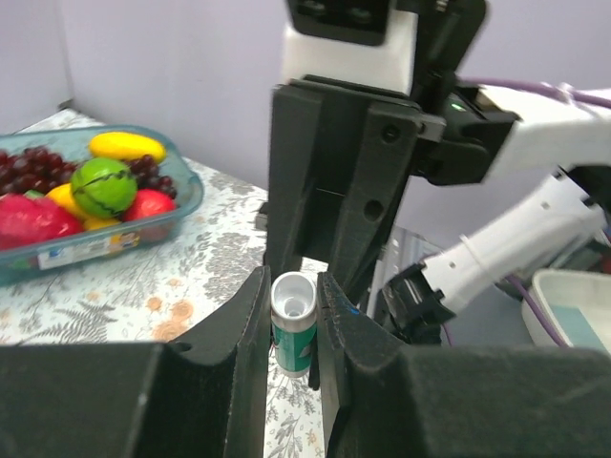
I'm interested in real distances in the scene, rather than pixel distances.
The distance of point 555,133 from point 186,35 is about 0.616 m.
Of point 295,251 and point 325,283, the lower depth value goes to point 325,283.
Of the two, point 555,133 and point 550,191, the one nearest the camera is point 555,133.
The range from the camera to point 417,269 is 0.484 m.
The distance between the camera and point 596,326 comes out to 0.722 m.
